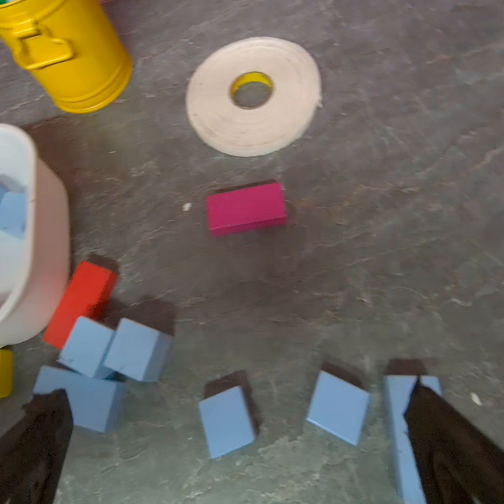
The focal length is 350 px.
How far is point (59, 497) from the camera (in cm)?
22.7
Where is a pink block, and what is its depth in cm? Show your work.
Location: (249, 208)
Opposite edges: (208, 216), (284, 202)
Size in the image = sqrt((284 - 208)**2 + (216 - 202)**2) = 77 px
True size ~ 6.0 cm
Depth = focal length * true size / size in the image = 350 * 6.0 / 77 = 27.3 cm
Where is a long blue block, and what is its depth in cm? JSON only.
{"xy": [399, 385], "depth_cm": 20.6}
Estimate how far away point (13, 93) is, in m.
0.385
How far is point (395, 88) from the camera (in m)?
0.303
